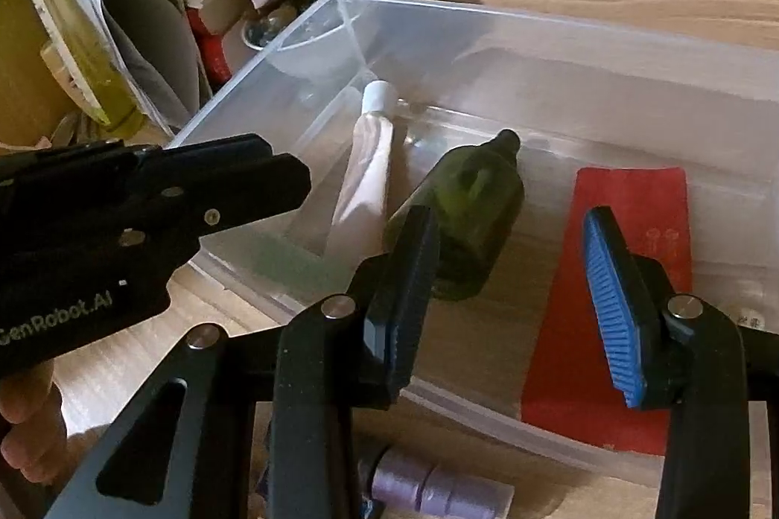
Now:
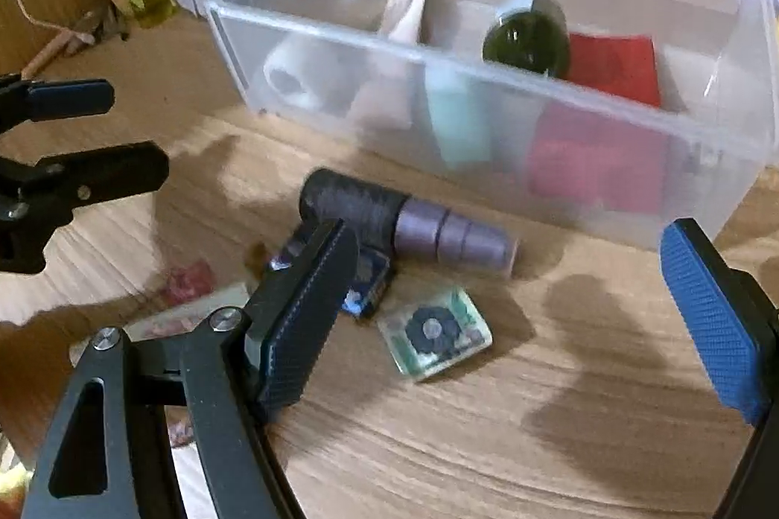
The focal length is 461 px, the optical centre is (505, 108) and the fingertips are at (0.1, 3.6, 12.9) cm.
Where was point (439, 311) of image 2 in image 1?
out of view
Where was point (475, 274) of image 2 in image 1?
out of view
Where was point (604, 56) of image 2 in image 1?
[623, 195]
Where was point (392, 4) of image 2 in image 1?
[359, 142]
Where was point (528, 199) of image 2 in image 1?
[527, 433]
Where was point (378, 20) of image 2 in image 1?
[347, 159]
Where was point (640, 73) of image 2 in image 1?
[668, 221]
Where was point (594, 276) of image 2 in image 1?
out of view
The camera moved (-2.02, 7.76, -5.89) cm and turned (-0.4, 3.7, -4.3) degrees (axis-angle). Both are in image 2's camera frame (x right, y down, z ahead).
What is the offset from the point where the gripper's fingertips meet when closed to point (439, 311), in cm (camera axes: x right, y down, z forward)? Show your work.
In image 1: out of view, so can't triangulate
Depth ≈ 15.0 cm
Right of the camera ≈ -2.3 cm
Down from the camera ≈ 7.2 cm
From the fingertips = (right, down, depth) - fingertips = (-2.3, 7.2, 15.0) - (0.1, 3.6, 12.9) = (-2.4, 3.6, 2.1) cm
Would closing now pinch that exact spot? no
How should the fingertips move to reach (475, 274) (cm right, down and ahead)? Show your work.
In image 1: out of view, so can't triangulate
Depth ≈ 17.4 cm
Right of the camera ≈ -1.2 cm
Down from the camera ≈ 6.6 cm
From the fingertips = (right, down, depth) - fingertips = (-1.2, 6.6, 17.4) - (0.1, 3.6, 12.9) = (-1.3, 3.0, 4.5) cm
Would closing now pinch that exact spot? no
